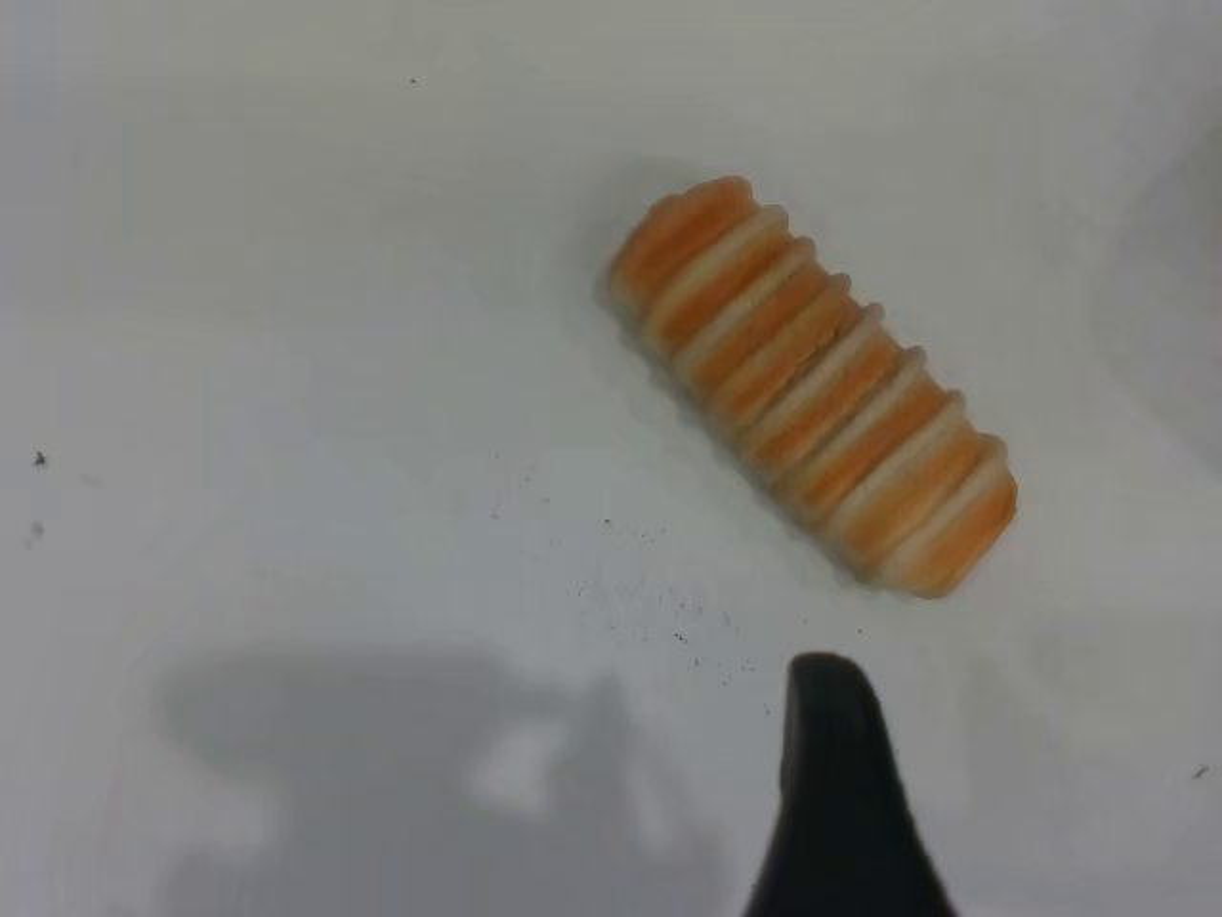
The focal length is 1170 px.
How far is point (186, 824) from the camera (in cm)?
29.2
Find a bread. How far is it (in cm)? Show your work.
Location: (871, 453)
Edges: (653, 209), (974, 563)
Size in the image = √((974 - 653)² + (563 - 209)²) = 478 px
True size ≈ 13.1 cm
Distance from the camera = focal length · true size / size in the image = 1170 · 13.1 / 478 = 32.1 cm
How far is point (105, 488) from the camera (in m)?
0.310
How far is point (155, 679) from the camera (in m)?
0.300
